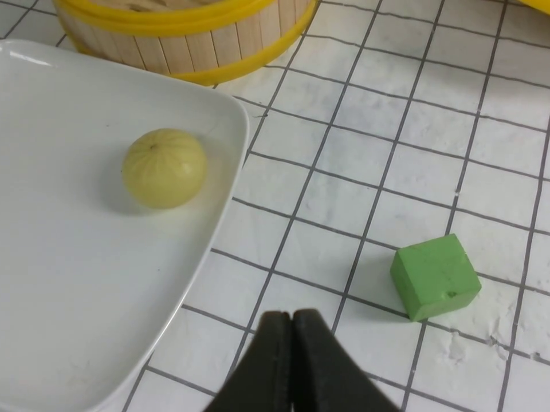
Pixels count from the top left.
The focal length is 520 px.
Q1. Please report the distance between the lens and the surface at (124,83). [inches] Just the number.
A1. 15

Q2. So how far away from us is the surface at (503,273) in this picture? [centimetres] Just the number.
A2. 32

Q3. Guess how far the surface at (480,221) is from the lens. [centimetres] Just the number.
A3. 33

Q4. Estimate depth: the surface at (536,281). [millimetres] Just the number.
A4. 312

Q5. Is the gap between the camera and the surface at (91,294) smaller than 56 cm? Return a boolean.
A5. True

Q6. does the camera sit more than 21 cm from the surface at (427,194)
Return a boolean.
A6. True

